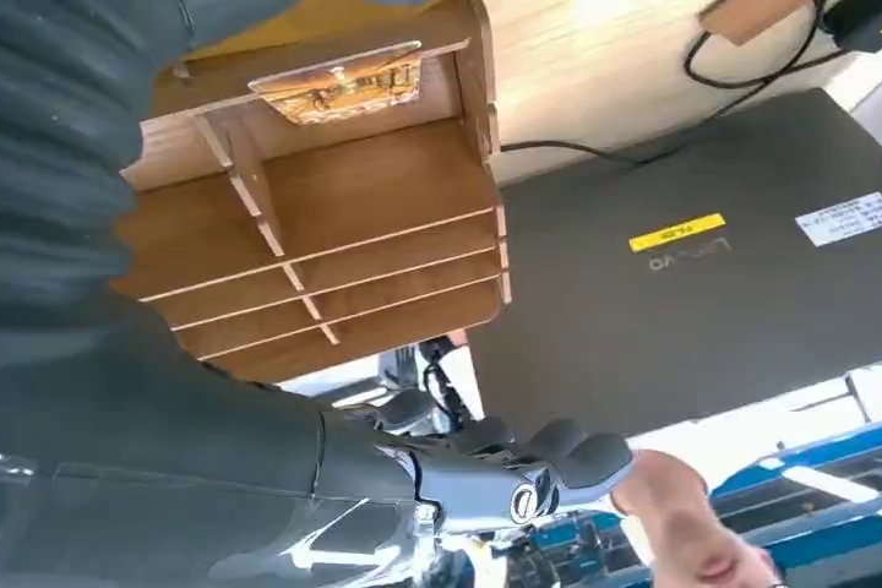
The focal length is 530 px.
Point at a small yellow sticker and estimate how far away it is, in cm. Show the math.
Location: (713, 221)
Endpoints: (630, 246), (722, 218)
Apparent span = √((722 − 630)² + (246 − 218)²) = 96 px
Real span ≈ 7.8 cm
Depth = focal length × real span ÷ apparent span = 530 × 7.8 ÷ 96 = 43.1 cm
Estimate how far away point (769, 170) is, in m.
0.444
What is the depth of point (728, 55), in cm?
39.8
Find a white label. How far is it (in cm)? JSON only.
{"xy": [860, 214], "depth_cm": 40.3}
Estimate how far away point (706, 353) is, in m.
0.373
